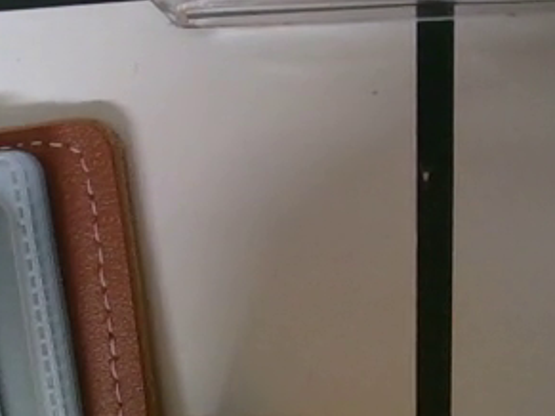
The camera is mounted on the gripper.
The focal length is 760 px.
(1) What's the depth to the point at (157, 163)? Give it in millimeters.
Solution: 91 millimeters
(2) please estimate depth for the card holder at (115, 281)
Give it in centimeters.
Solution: 9.1 centimeters
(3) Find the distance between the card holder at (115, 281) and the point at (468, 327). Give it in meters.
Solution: 0.042 meters
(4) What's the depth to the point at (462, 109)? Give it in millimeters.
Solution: 84 millimeters
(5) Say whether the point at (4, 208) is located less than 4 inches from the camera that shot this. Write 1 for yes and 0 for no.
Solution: 1
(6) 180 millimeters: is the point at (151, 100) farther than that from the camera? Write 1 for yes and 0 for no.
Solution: 0
